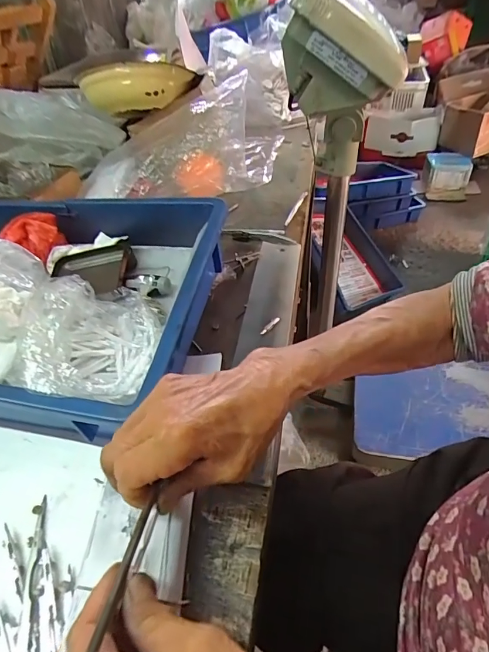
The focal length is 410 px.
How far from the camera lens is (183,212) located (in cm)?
49.5

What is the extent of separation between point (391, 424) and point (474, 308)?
74.2 cm

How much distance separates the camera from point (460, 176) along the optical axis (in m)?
2.00

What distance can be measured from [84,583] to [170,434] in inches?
4.43

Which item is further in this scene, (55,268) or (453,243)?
(453,243)

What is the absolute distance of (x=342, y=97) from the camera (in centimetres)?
54.7

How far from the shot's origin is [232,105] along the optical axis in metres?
0.52

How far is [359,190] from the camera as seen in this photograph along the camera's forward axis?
1754mm

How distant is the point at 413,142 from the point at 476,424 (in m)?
1.90

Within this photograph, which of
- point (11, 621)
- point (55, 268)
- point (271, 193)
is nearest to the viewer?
point (11, 621)

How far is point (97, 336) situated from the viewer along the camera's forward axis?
38.6 centimetres

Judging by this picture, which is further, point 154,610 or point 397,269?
point 397,269

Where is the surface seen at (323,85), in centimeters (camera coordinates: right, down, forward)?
(10.5, -31.7, 54.5)

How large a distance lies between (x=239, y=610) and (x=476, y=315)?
257mm

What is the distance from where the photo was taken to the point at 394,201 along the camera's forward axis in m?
1.84

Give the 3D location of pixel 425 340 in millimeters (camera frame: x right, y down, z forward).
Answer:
(137, 11, 313)

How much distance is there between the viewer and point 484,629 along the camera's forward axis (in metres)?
0.25

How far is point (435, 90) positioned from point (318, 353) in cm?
265.0

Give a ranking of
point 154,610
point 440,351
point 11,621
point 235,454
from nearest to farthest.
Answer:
point 154,610 < point 235,454 < point 11,621 < point 440,351

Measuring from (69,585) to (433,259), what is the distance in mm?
1705

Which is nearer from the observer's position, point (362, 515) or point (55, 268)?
point (362, 515)

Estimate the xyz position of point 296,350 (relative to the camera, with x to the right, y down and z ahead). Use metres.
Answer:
(0.035, 0.016, 0.277)

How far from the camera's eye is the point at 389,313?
0.32 metres
